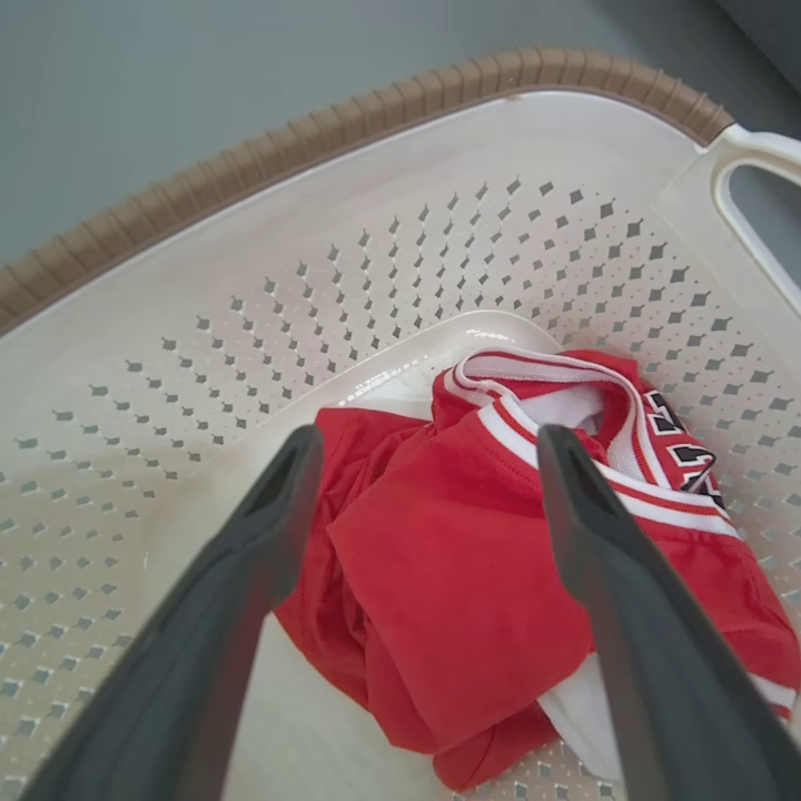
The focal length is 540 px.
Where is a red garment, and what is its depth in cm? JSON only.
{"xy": [432, 619], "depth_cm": 18.3}
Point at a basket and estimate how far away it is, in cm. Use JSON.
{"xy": [7, 480], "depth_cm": 16.6}
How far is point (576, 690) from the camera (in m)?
0.19
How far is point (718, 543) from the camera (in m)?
0.19
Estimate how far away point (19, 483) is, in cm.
17.0
